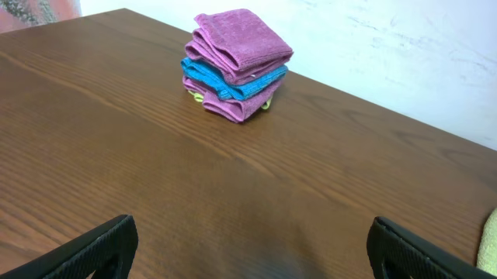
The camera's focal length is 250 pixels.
hand lateral shift for the purple cloth @ (235, 43) = left 21 millimeters
TCP correction for the blue cloth @ (199, 70) = left 74 millimeters / up 2 millimeters
fingers to the purple cloth @ (235, 43) forward along the tool axis = 305 millimeters
the purple cloth @ (235, 43) up/down offset (gripper frame) = up 39 millimeters
